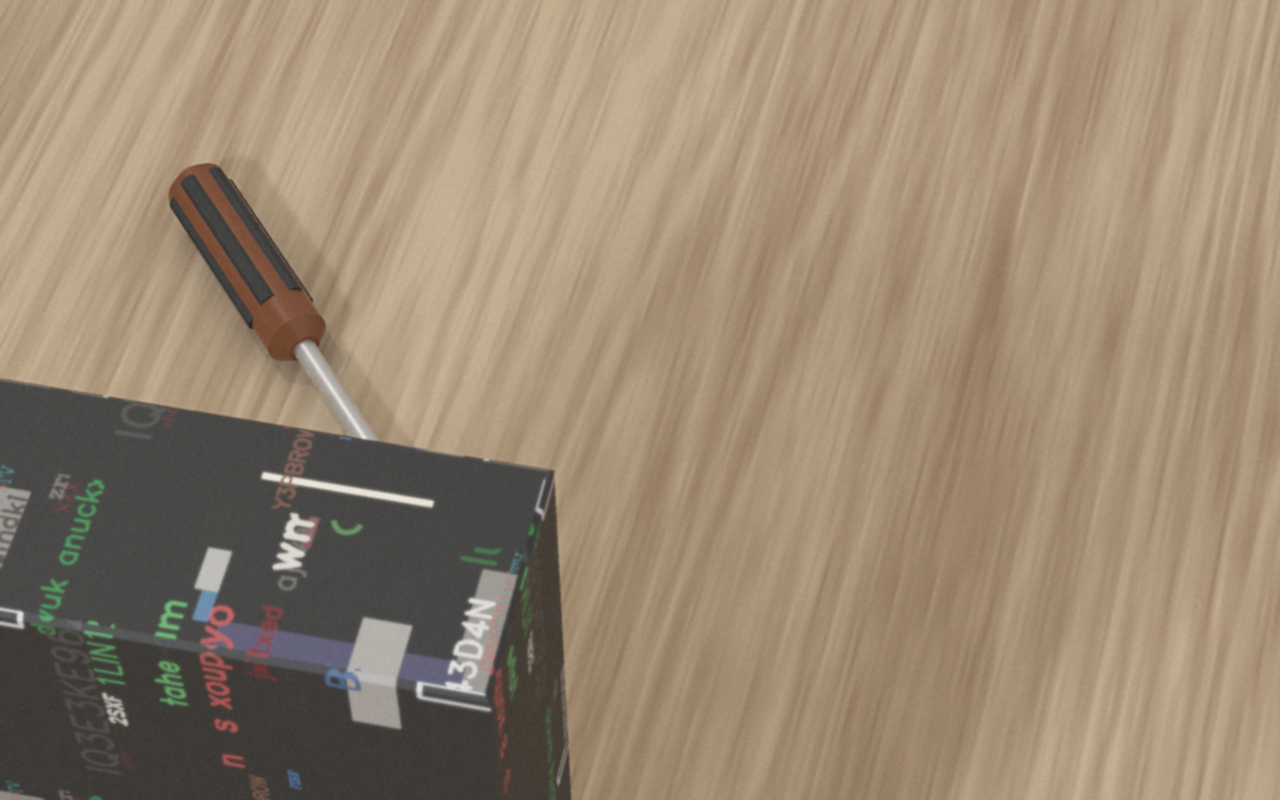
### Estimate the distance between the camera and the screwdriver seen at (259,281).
61.2 centimeters

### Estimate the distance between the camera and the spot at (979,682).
57.1 centimeters

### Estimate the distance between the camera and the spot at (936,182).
64.4 centimeters

